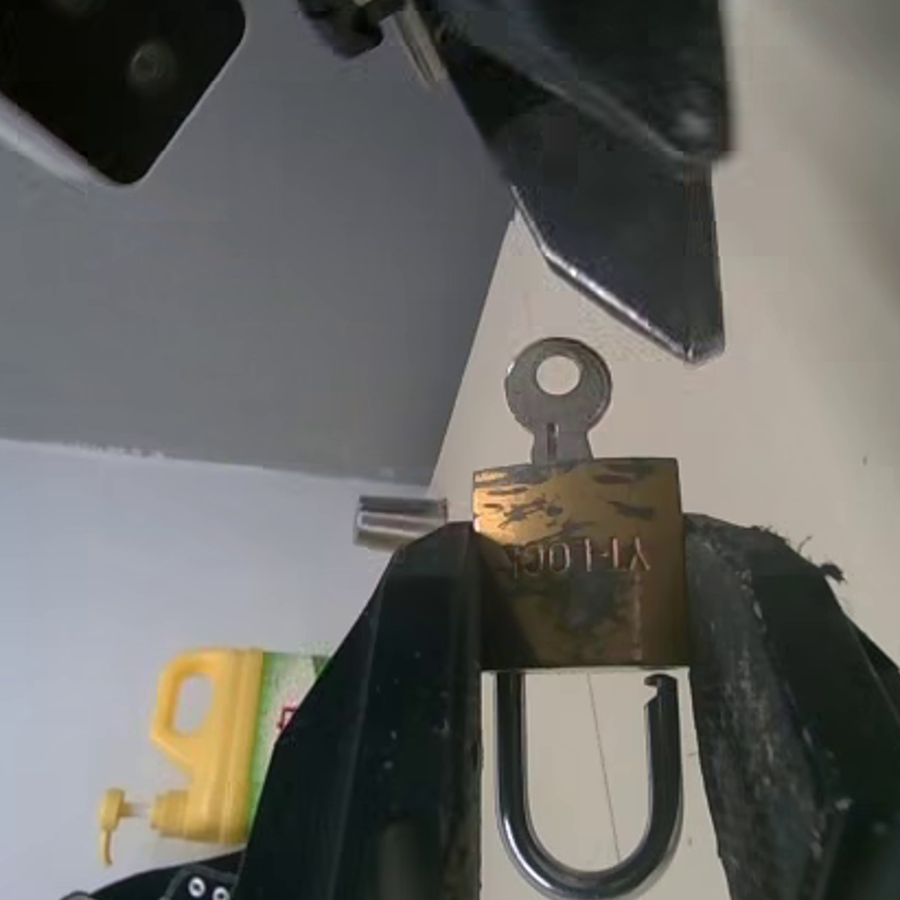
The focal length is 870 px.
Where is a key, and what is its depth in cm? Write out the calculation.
Position in the image: (559, 397)
Edges: (506, 401), (609, 401)
Size in pixels = 609 - 506 = 103 px
True size ~ 1.3 cm
Distance = focal length * true size / size in pixels = 870 * 1.3 / 103 = 11.0 cm
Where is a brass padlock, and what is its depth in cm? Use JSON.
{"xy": [577, 568], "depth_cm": 9.1}
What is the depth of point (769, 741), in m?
0.066
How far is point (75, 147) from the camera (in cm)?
12.9
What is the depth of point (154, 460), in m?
0.787
